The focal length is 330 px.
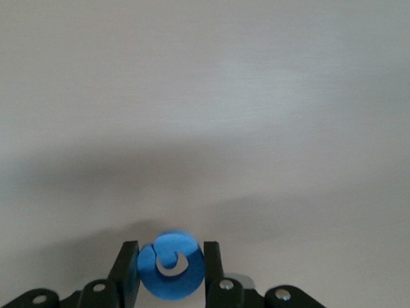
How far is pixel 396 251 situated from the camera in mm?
215

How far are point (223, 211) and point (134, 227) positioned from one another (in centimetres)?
5.7

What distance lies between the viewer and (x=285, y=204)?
0.683ft

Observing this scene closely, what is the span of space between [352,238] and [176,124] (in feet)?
0.44

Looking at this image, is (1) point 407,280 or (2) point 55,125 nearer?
(2) point 55,125

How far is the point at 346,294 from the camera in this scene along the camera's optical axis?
21.6 cm

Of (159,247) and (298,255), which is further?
(298,255)

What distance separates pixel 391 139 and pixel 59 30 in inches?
8.58

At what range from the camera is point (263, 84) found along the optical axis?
0.659 feet

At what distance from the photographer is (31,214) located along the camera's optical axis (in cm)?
20.0

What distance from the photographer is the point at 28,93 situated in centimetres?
19.3

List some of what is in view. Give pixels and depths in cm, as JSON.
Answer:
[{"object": "round blue letter", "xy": [170, 265], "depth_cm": 14.9}]

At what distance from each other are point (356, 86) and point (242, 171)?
89 millimetres

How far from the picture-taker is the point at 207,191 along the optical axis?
0.673 ft

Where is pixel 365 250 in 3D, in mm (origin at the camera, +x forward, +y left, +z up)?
(214, -102, -62)

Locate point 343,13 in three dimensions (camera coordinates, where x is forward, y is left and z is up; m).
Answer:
(0.199, -0.086, 0.087)

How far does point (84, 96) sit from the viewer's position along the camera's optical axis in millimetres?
195

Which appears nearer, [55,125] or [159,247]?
[159,247]
